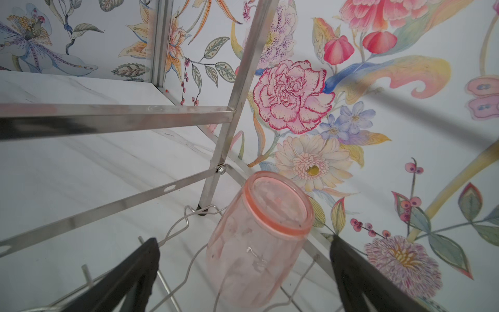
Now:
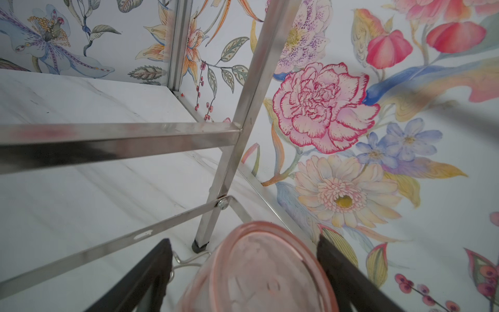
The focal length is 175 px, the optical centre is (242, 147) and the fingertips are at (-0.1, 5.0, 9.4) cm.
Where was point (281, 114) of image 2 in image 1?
[260, 104]
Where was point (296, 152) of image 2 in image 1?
[274, 135]
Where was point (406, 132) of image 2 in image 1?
[353, 112]
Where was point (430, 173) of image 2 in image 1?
[369, 141]
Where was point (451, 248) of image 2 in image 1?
[383, 193]
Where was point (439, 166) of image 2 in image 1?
[374, 135]
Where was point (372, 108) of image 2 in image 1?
[329, 95]
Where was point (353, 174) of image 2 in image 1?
[319, 148]
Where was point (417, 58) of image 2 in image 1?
[357, 57]
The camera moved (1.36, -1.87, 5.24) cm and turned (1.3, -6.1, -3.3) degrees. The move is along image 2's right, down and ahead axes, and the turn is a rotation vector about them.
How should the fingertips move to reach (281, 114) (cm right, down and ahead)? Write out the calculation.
Match in image 1: (260, 104)
Lens distortion: small
Without the rotation = (260, 104) rotated by (-1.3, 6.1, 3.3) degrees = (281, 109)
Parallax in y = 109 - 114 = -5 px, too small to triangulate
Depth by eye ~ 32.2 cm
Right of the camera ~ 7.0 cm
Down from the camera ~ -5.7 cm
From the fingertips = (right, down, depth) - fingertips = (7.0, -5.7, 32.2) - (-0.1, 5.0, 9.4) = (7.1, -10.7, 22.8) cm
Between the fingers? no
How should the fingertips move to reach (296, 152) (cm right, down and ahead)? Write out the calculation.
Match in image 1: (274, 135)
Lens distortion: small, but non-square pixels can throw off triangulation
Depth by eye ~ 30.7 cm
Right of the camera ~ 9.4 cm
Down from the camera ~ 0.7 cm
From the fingertips = (right, down, depth) - fingertips = (9.4, 0.7, 30.7) - (-0.1, 5.0, 9.4) = (9.5, -4.3, 21.3) cm
Between the fingers? no
